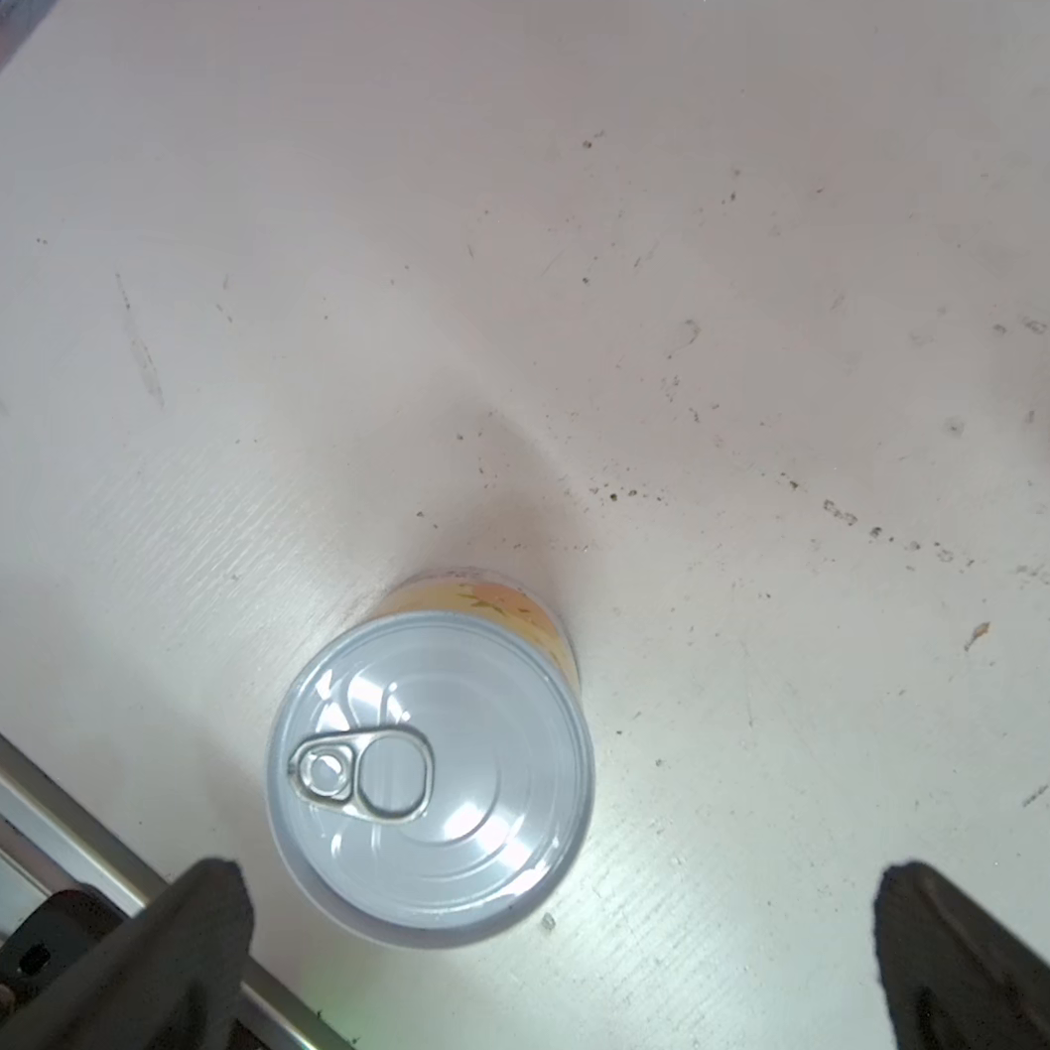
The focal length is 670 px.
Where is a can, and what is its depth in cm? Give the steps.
Location: (433, 754)
Endpoints: (267, 794), (588, 730)
Size in the image = √((588 - 267)² + (794 - 730)²) = 327 px
True size ≈ 7.4 cm
Distance = focal length × true size / size in the image = 670 × 7.4 / 327 = 15.2 cm
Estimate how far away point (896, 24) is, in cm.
20.1
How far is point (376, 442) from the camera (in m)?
0.205
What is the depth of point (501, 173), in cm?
20.0
